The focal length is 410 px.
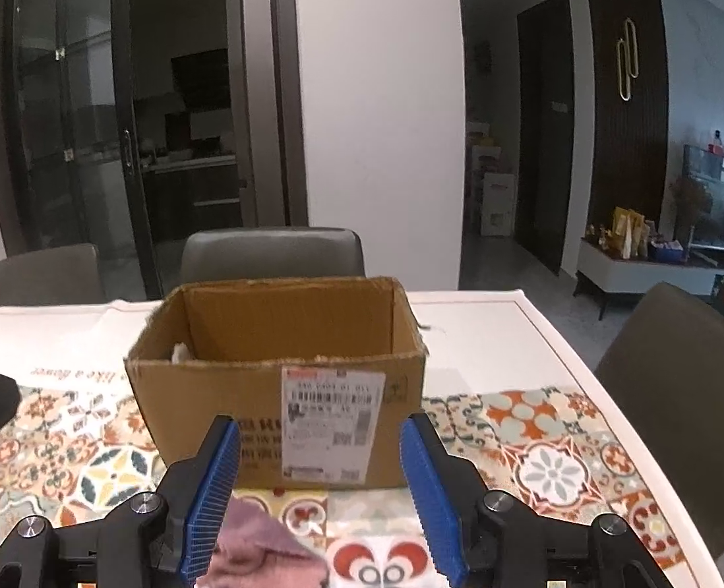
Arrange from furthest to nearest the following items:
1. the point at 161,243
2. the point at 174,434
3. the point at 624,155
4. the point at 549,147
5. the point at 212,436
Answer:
the point at 161,243 > the point at 549,147 > the point at 624,155 > the point at 174,434 > the point at 212,436

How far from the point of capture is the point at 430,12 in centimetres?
118.1

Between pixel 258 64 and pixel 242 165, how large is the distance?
44.6 cm

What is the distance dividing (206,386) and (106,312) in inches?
21.97

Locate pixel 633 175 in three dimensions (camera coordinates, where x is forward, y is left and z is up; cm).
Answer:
(213.3, -177.5, 78.1)

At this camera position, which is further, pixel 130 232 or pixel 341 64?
pixel 130 232

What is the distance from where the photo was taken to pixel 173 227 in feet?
10.832

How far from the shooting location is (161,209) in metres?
3.237

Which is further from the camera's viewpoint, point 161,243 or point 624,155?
point 161,243

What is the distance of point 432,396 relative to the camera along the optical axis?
47.0 cm

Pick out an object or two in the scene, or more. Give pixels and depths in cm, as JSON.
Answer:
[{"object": "smooth white paper label", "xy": [333, 424], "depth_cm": 30.0}]

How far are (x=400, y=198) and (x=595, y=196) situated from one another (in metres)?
1.545

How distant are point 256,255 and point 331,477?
515 millimetres

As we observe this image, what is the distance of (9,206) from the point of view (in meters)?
1.403

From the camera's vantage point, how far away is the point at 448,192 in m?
1.462

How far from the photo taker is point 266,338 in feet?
1.390

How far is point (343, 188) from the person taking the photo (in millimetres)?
1444

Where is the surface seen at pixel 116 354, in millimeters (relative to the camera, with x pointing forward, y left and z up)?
(545, 380, -92)
